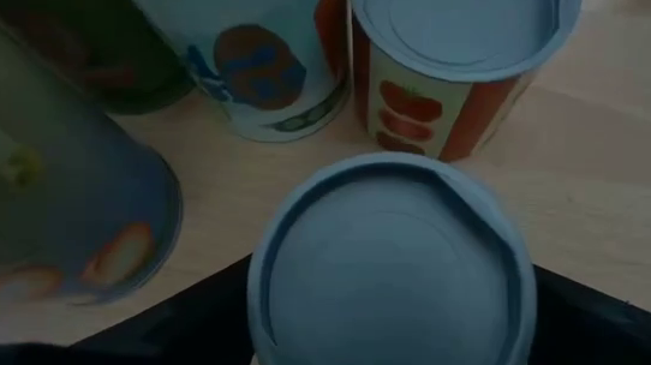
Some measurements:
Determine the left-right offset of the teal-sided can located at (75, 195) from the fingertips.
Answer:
Left by 8.1 centimetres.
